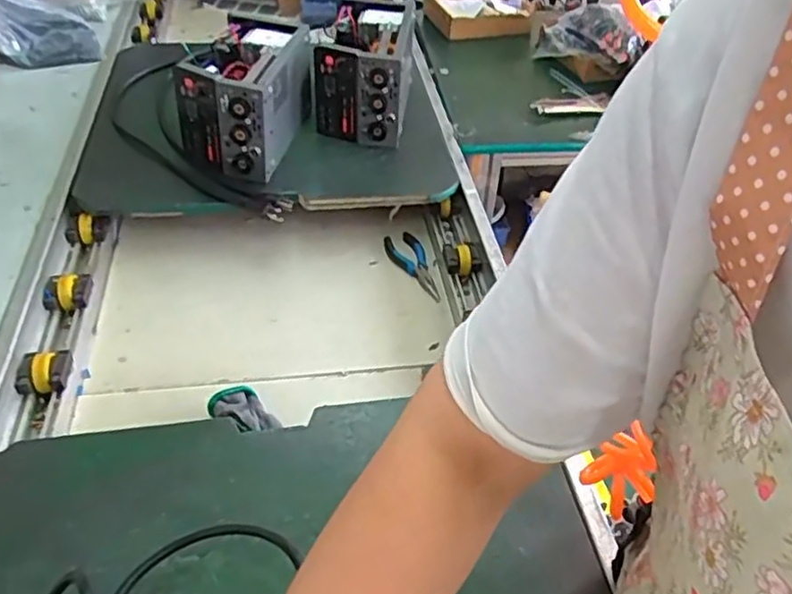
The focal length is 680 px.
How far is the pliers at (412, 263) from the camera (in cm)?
106.6
